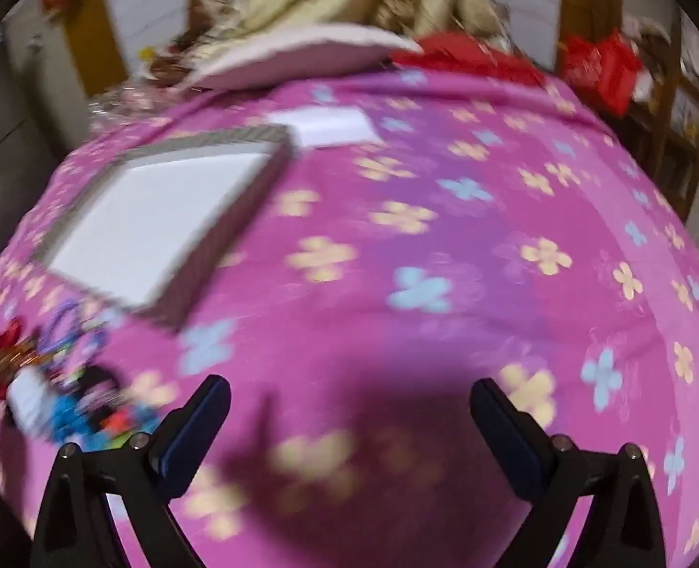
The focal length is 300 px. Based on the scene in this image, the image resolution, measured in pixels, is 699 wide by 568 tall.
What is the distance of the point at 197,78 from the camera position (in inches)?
14.40

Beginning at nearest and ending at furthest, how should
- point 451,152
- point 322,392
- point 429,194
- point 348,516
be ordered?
1. point 348,516
2. point 322,392
3. point 429,194
4. point 451,152

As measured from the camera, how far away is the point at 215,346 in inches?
6.46

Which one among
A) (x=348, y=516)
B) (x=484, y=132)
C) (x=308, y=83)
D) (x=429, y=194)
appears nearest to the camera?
(x=348, y=516)

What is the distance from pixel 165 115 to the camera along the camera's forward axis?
1.773 feet

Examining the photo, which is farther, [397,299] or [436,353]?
[397,299]

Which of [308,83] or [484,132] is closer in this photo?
[484,132]

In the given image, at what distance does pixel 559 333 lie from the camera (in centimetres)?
14.7

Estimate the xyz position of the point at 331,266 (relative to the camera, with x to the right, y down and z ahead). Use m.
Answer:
(-0.012, -0.012, 0.193)

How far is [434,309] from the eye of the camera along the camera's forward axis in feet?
0.550

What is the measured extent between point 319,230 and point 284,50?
0.379m

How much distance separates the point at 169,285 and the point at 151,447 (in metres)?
0.120

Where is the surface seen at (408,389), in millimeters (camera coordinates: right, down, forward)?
(30, 53, 140)

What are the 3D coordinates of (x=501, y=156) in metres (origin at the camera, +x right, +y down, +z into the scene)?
(0.166, -0.141, 0.270)

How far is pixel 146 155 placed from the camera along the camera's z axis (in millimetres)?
314

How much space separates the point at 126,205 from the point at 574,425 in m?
0.480

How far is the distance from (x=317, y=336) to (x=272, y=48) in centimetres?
47.6

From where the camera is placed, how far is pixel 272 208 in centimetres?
23.5

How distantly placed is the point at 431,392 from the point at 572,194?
25.9cm

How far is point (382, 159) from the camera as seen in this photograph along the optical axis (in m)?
0.270

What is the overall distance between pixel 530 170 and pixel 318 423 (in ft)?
1.006

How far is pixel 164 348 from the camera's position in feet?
0.543

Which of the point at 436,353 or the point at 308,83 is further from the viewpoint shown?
the point at 308,83
